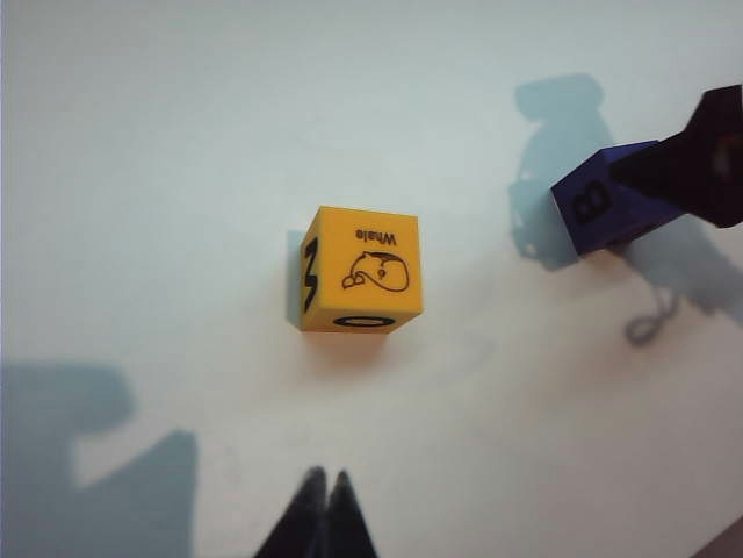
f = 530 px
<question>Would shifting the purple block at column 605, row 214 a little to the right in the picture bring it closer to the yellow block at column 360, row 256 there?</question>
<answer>No.</answer>
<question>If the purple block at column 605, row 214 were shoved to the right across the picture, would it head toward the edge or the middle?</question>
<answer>The edge.</answer>
